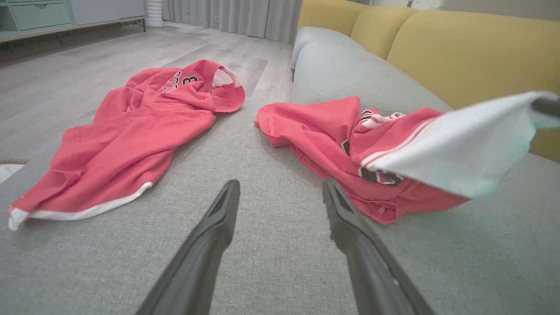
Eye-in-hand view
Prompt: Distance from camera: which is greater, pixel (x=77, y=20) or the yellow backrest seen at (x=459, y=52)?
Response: Pixel (x=77, y=20)

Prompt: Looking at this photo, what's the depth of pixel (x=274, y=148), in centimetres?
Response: About 29 cm

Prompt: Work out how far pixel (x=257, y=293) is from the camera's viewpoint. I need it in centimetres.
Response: About 16 cm

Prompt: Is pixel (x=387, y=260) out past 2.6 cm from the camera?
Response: Yep

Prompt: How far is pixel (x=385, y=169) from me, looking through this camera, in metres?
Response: About 0.19 m

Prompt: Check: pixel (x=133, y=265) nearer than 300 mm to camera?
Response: Yep

